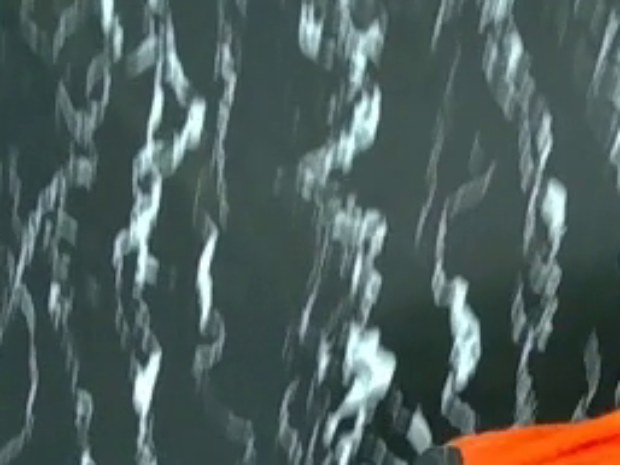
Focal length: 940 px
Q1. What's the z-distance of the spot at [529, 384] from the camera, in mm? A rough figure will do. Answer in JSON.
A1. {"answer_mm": 458}

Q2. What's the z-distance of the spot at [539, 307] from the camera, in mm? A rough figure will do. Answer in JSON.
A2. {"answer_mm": 474}

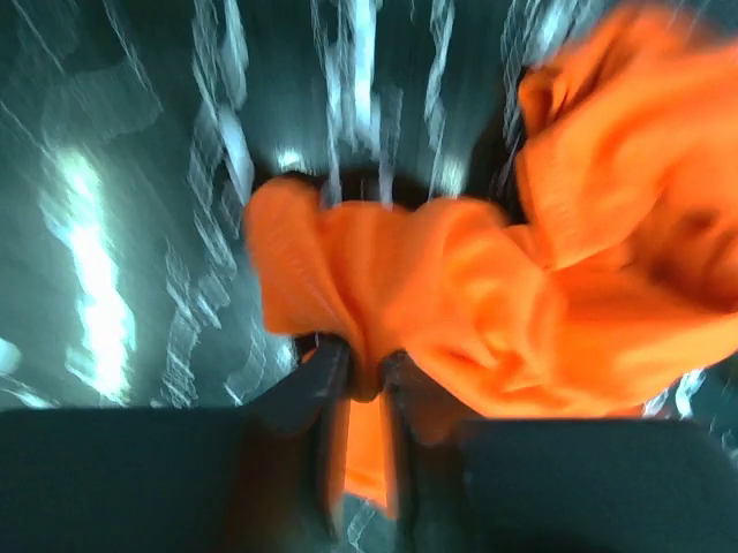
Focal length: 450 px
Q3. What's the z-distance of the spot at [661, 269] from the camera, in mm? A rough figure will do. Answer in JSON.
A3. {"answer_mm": 229}

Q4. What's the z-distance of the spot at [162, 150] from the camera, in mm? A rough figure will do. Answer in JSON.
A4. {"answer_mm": 180}

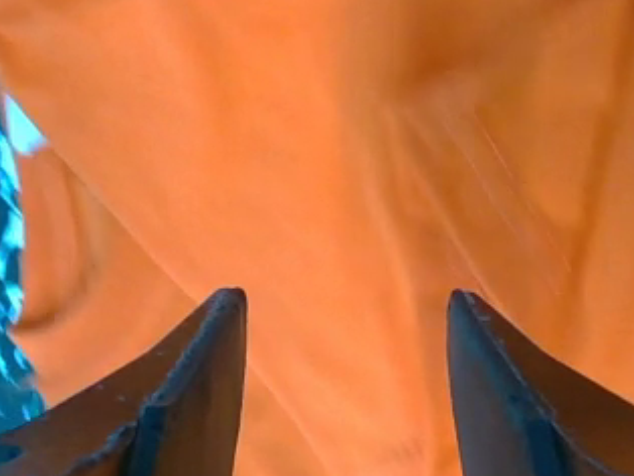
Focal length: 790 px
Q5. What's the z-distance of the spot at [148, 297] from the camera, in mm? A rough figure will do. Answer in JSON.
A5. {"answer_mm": 266}

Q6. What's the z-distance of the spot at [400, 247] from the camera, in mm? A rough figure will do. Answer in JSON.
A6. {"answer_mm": 211}

